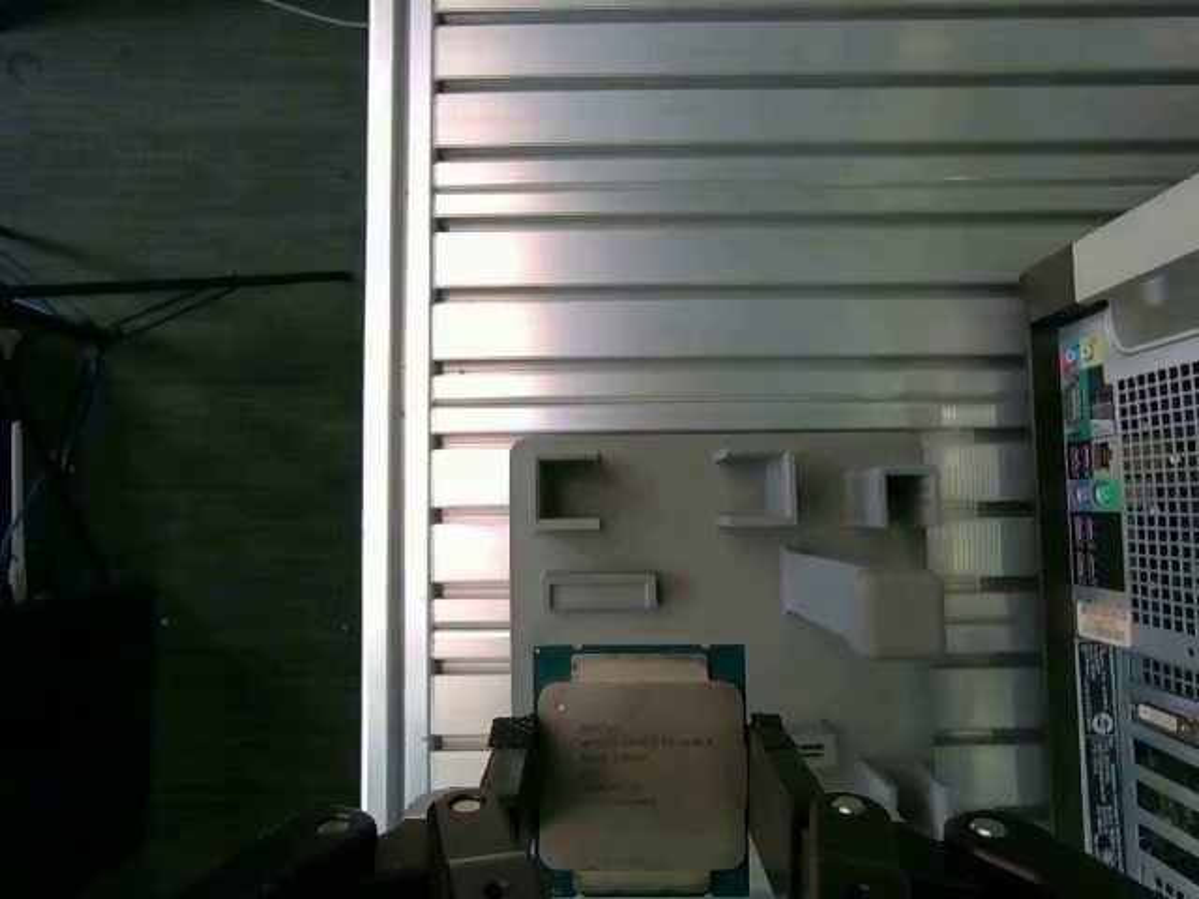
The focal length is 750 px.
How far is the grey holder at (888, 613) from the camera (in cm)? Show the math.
True size ~ 2.9 cm
Edge pixels: (854, 651), (866, 567)
Size in the image = sqrt((866 - 854)**2 + (651 - 567)**2) = 85 px
Depth = focal length * true size / size in the image = 750 * 2.9 / 85 = 25.6 cm
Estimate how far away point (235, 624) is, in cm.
122.3
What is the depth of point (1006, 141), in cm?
40.8
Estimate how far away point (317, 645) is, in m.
1.22
